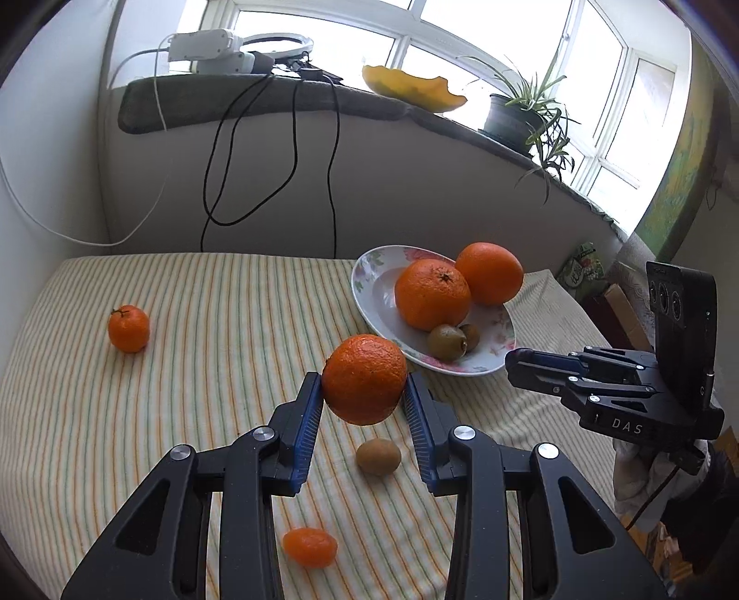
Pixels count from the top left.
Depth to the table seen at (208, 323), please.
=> around 21.2 centimeters
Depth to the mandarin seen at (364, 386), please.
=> around 10.4 centimeters
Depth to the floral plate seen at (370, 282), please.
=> around 27.7 centimeters
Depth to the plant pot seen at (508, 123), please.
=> around 46.0 centimeters
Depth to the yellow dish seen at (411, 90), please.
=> around 34.4 centimeters
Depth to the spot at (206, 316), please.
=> around 21.6 centimeters
